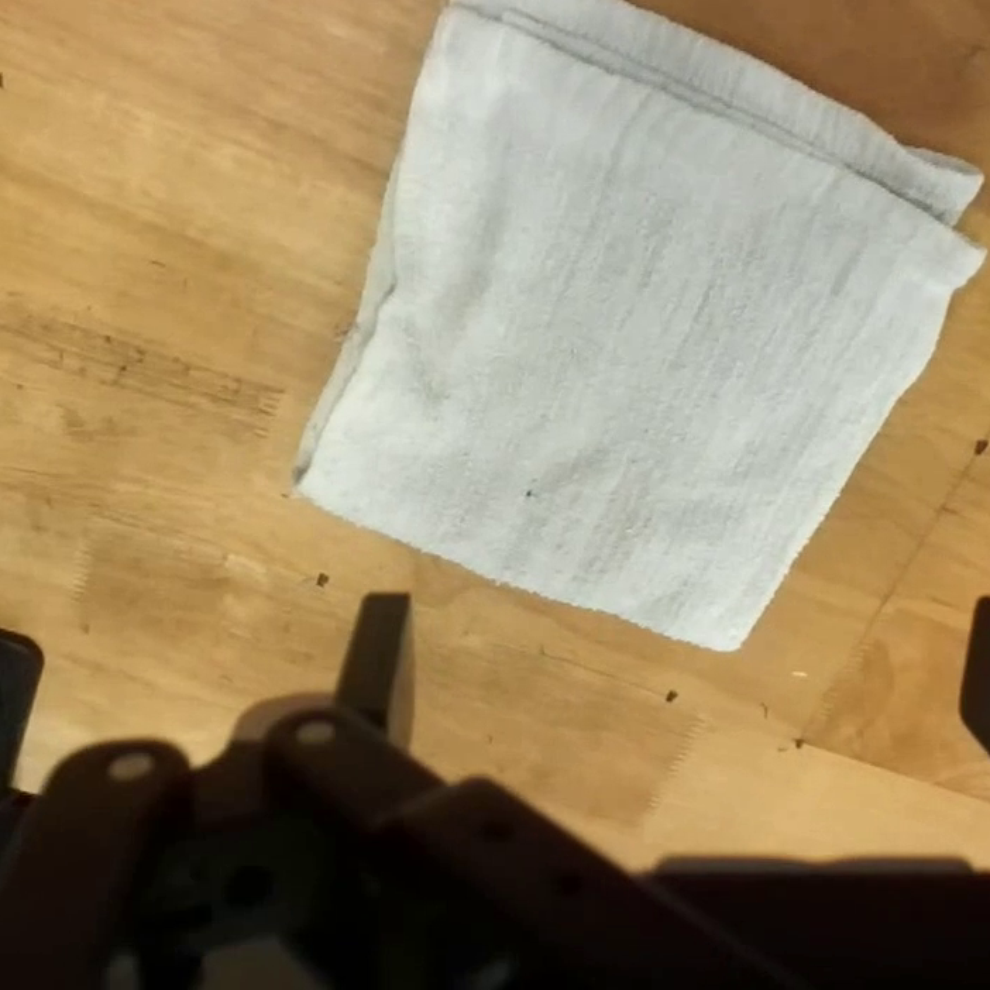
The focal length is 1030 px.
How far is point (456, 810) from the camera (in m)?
0.093
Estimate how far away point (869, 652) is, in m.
0.451
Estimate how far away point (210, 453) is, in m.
0.405
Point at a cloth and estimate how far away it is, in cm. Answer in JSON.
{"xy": [671, 261], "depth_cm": 37.6}
